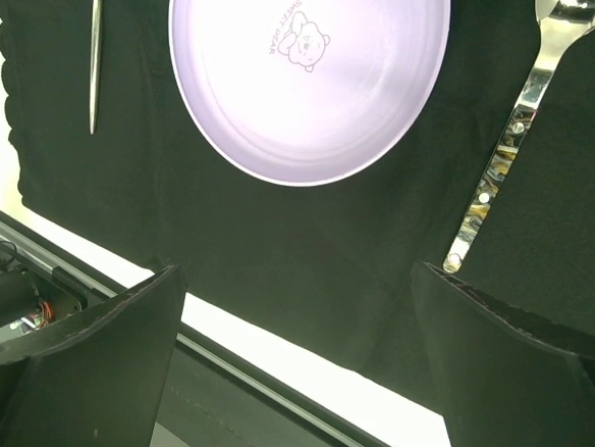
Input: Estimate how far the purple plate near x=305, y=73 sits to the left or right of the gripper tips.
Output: 0.4 cm to the right
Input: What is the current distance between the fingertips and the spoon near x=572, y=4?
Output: 20.2 cm
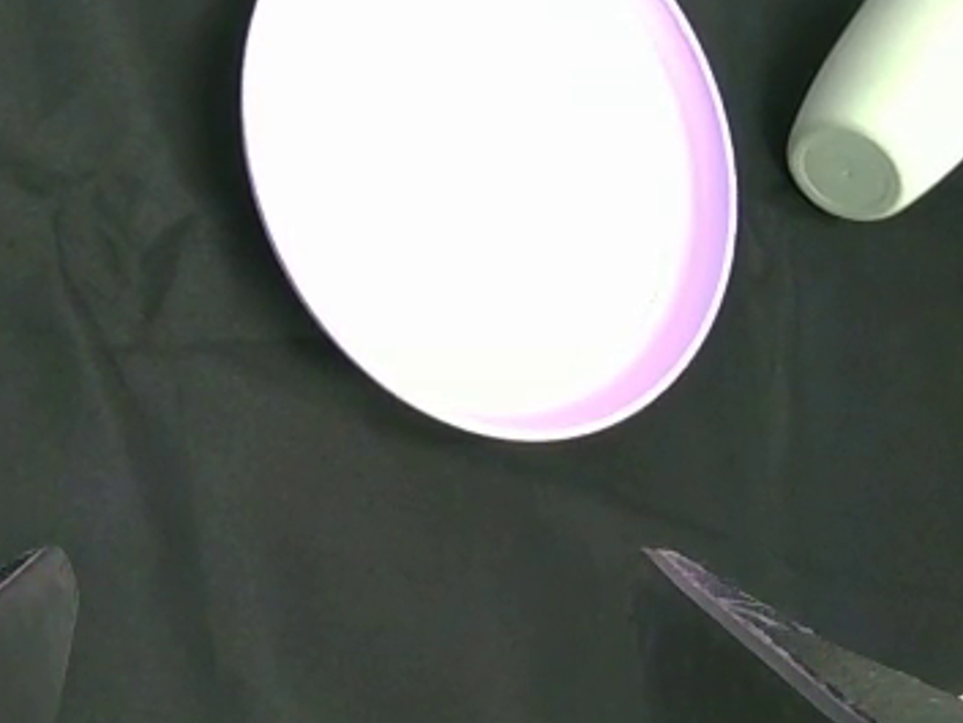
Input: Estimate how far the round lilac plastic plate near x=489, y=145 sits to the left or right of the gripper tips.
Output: 4.9 cm to the right
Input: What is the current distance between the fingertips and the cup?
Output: 39.3 cm
